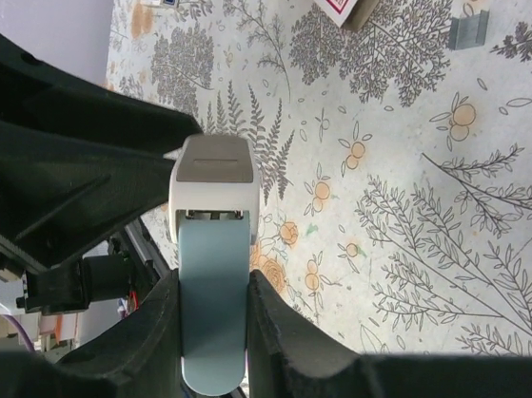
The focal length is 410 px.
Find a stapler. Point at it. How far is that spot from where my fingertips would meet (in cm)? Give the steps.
Where the fingertips would meet: pixel (215, 275), depth ≈ 14.9 cm
Stapler: pixel (214, 231), depth ≈ 12.3 cm
Ahead = object depth - fingertip depth = 12.3 - 14.9 = -2.6 cm
Right of the fingertips ≈ 0.0 cm
Down from the fingertips ≈ -1.6 cm
Total distance = √(ahead² + right² + down²) = √((-2.6)² + 0.0² + (-1.6)²) = 3.1 cm
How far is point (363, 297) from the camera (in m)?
0.240
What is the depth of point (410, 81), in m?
0.206
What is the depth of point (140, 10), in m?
0.521
